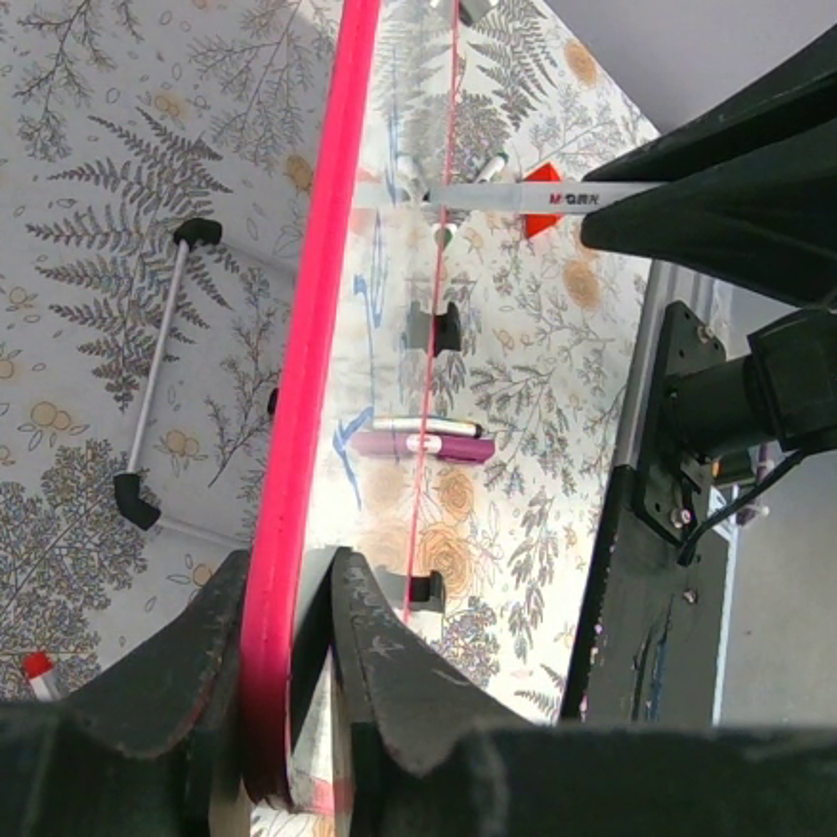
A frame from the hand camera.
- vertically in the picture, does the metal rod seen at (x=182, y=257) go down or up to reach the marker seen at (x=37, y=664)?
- Down.
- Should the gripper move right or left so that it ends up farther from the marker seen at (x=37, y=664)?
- Right.
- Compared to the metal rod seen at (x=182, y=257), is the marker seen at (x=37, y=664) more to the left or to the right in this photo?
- Left.
